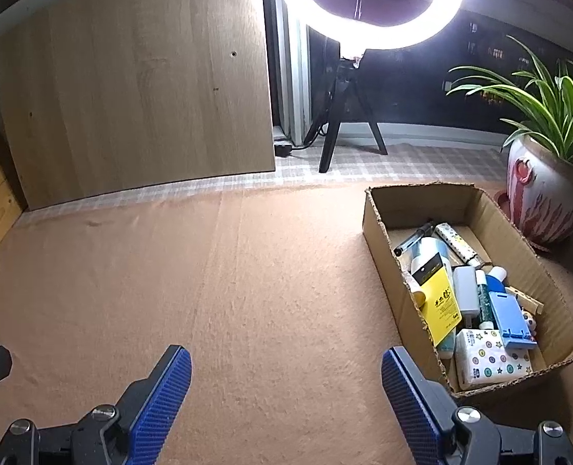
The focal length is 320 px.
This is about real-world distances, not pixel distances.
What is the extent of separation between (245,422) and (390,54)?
0.665m

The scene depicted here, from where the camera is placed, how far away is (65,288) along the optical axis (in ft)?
1.182

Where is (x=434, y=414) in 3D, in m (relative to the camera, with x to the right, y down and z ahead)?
(0.040, 0.047, 0.067)

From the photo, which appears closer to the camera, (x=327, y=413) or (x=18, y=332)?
(x=327, y=413)

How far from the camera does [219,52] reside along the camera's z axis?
435 millimetres

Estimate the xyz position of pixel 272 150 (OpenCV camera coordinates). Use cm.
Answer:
(-2.3, -14.0, 52.4)

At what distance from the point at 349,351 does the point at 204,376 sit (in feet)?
0.458

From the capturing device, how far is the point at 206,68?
44.7cm

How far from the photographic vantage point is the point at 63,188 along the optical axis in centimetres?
52.6

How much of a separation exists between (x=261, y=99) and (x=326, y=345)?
0.385m

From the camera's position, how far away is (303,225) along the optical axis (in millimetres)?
422

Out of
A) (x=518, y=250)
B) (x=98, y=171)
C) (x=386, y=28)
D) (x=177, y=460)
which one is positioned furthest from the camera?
(x=98, y=171)

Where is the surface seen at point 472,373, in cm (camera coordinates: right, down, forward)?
(15.8, 11.4, 21.2)

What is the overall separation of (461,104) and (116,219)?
0.745 meters

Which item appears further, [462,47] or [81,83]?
[462,47]

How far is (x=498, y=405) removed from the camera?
0.211 meters

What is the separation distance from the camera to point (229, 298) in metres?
0.336

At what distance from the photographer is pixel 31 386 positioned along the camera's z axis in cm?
24.4

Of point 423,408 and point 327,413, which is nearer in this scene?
point 423,408

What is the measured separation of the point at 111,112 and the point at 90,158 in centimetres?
10.1

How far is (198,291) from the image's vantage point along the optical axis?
0.346 metres

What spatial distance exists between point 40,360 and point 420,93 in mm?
814

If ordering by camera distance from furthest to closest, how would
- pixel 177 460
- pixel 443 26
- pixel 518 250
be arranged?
pixel 443 26 → pixel 518 250 → pixel 177 460
